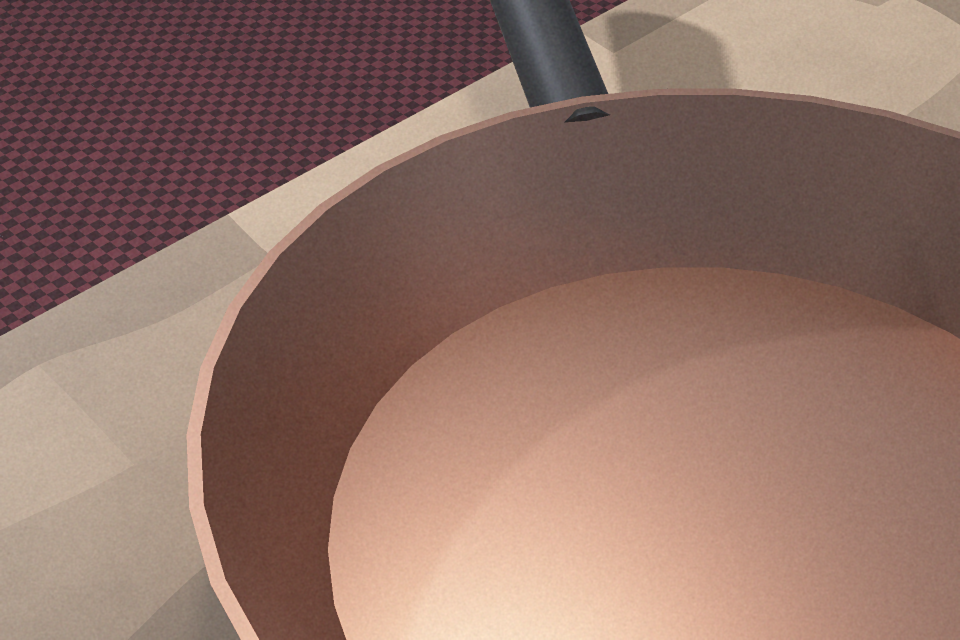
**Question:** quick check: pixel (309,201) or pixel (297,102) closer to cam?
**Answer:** pixel (309,201)

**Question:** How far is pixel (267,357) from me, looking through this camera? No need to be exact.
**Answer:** 38 cm

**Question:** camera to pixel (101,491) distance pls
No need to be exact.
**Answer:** 39 cm

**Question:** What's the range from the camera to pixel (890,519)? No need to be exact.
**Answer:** 38 cm

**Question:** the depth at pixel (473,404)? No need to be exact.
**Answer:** 41 cm

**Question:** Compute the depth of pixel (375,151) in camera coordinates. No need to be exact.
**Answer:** 49 cm

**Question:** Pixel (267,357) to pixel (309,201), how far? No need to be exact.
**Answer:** 11 cm

